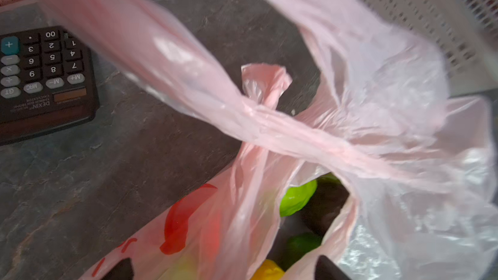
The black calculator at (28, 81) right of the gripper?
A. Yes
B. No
B. No

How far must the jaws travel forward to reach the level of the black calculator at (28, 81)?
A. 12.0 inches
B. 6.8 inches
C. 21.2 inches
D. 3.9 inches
B. 6.8 inches

